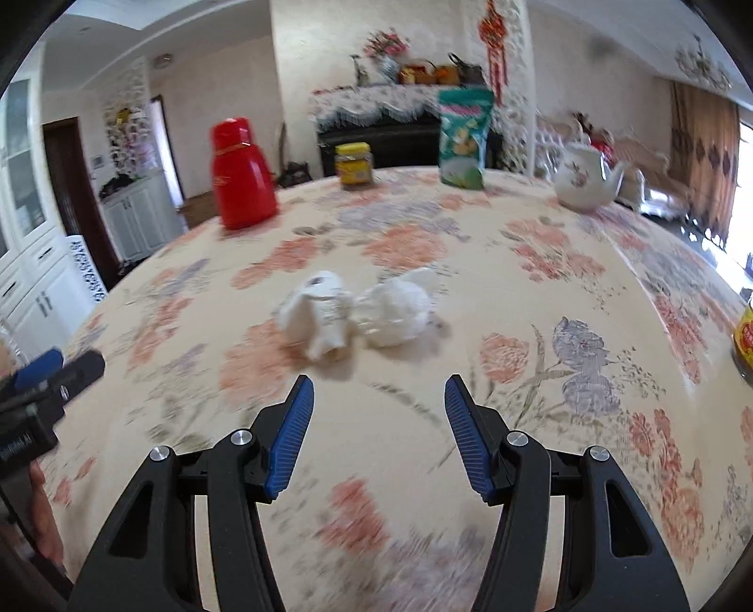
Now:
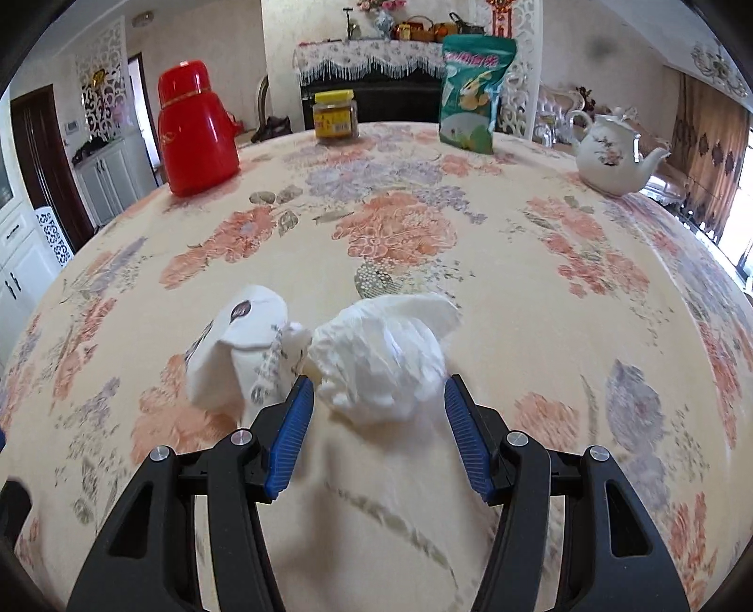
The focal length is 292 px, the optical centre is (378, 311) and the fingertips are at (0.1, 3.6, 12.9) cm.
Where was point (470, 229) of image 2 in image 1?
[458, 246]
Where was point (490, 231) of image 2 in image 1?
[473, 246]
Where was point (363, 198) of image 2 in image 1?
[381, 230]
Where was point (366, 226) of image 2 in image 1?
[384, 248]
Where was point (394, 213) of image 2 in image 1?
[404, 238]
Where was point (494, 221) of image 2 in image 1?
[477, 240]
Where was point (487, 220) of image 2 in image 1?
[471, 239]
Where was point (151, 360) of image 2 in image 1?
[234, 330]
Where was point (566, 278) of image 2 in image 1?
[528, 271]
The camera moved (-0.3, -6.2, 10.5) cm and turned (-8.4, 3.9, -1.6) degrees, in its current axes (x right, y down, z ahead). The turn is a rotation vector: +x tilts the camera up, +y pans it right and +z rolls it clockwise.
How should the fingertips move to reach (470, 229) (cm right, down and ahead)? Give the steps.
Same point in image 1: (458, 246)
Lens distortion: small
With the camera's turn undone = (458, 246) rotated by (8.4, -3.9, 1.6) degrees = (442, 203)
Shift in x = 442 - 470 = -28 px
Pixels from centre = 442 - 378 = 64 px
Depth = (focal length * move right - pixels from centre * move ahead) / shift = (292 * (-0.3) - 64 * 10.5) / (-28) = (-87.6 - 672) / (-28) = -759.6 / (-28) = 27.1 cm
Right of the camera: about 9.1 cm
Down from the camera: about -8.1 cm
From the fingertips = (right, down, depth) - fingertips = (9.1, -8.1, 27.1) - (0.1, 3.6, 12.9) = (9.0, -11.7, 14.2) cm
Between the fingers? no
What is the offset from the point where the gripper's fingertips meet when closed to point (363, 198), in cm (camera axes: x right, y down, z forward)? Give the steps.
Same point in image 1: (381, 230)
Lens distortion: too large to triangulate
Estimated depth: about 31.4 cm
Right of the camera: about -1.7 cm
Down from the camera: about -12.8 cm
From the fingertips = (right, down, depth) - fingertips = (-1.7, -12.8, 31.4) - (0.1, 3.6, 12.9) = (-1.8, -16.4, 18.5) cm
Between the fingers? no
